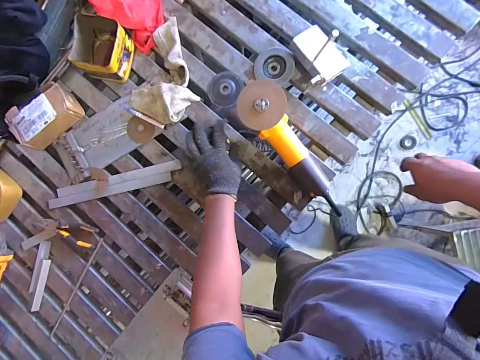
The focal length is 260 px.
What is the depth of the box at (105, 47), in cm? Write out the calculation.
Edge pixels: (73, 41), (135, 54)
Actual size ≈ 15.7 cm
Size in pixels = √((135 - 73)² + (54 - 41)²) = 63 px
Depth = focal length × actual size / size in pixels = 260 × 15.7 / 63 = 64.8 cm
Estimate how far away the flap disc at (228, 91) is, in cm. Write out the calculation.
Edge pixels: (232, 72), (216, 106)
Actual size ≈ 9.3 cm
Size in pixels = √((232 - 216)² + (106 - 72)²) = 38 px
Depth = focal length × actual size / size in pixels = 260 × 9.3 / 38 = 63.6 cm
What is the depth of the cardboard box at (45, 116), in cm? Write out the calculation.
Edge pixels: (15, 138), (73, 95)
Actual size ≈ 18.4 cm
Size in pixels = √((73 - 15)² + (138 - 95)²) = 72 px
Depth = focal length × actual size / size in pixels = 260 × 18.4 / 72 = 66.4 cm
